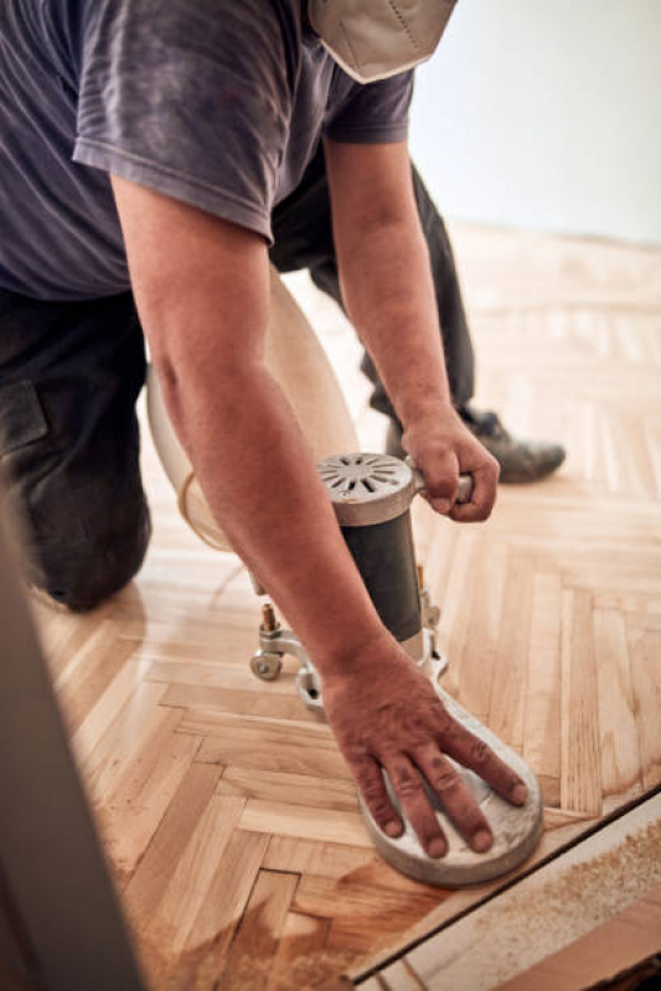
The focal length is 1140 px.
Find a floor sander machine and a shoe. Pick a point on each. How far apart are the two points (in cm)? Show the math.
Floor sander machine: pixel (386, 582), depth ≈ 131.0 cm
Shoe: pixel (499, 445), depth ≈ 193.1 cm
Offset in the image plane ≈ 28.7 cm
Depth offset = 193.1 − 131.0 = 62.1 cm
Distance = √(offset in the image plane² + depth offset²) = √(28.7² + 62.1²) = 68.4 cm
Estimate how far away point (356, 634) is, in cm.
114.3
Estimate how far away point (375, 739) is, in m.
1.156
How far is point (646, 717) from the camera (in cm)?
139.5
